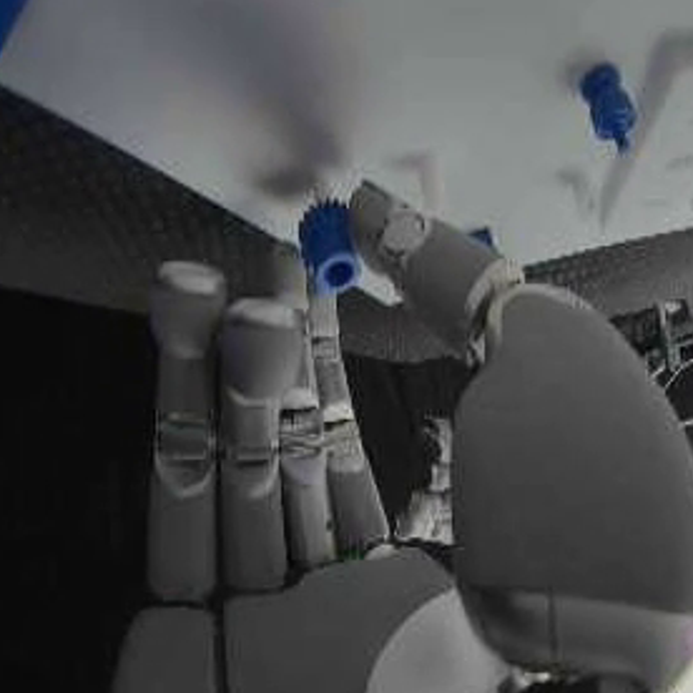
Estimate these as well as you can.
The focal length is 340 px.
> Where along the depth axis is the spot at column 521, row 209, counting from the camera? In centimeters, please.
15.3 centimeters
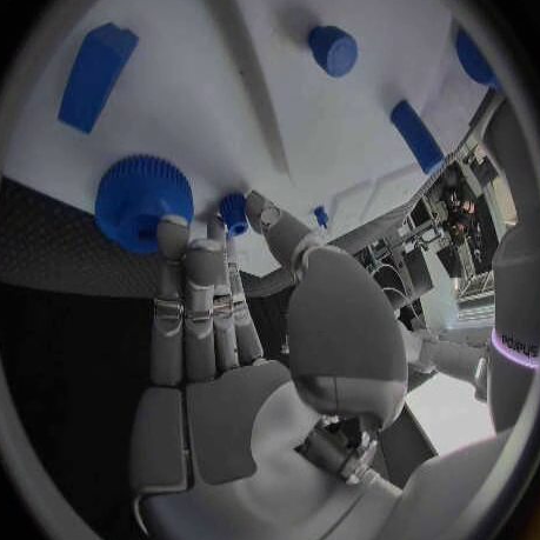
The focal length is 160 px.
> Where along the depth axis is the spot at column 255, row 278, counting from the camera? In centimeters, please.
36.5 centimeters
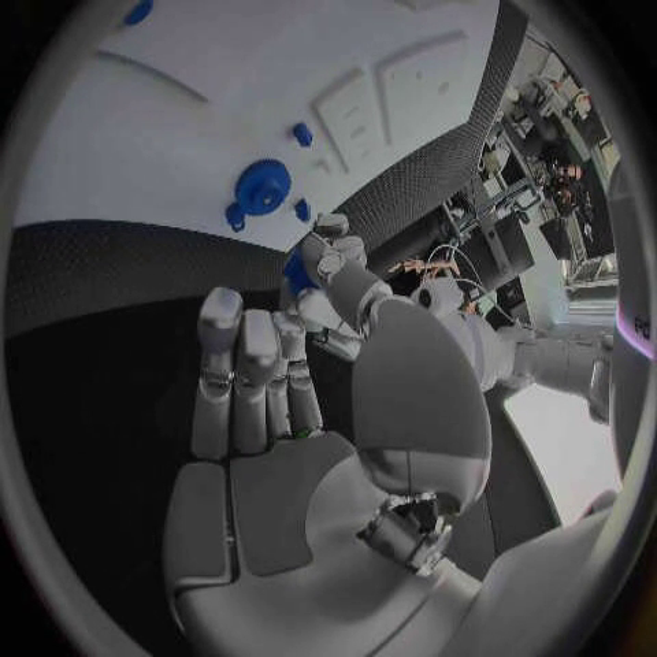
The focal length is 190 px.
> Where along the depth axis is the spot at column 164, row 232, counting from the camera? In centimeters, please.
14.3 centimeters
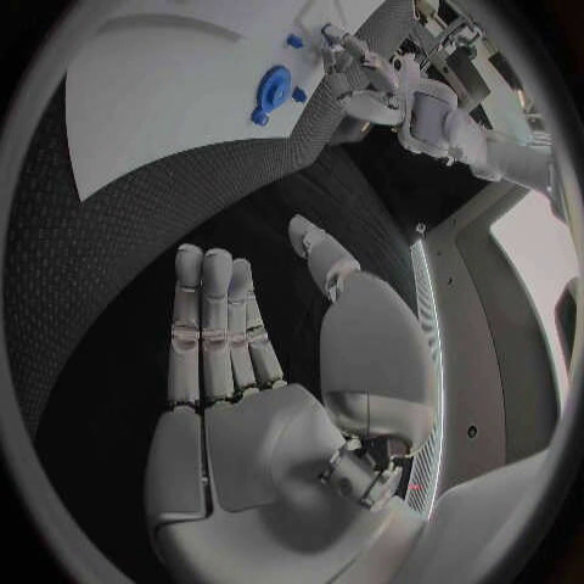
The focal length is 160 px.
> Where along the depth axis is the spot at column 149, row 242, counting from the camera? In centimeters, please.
18.0 centimeters
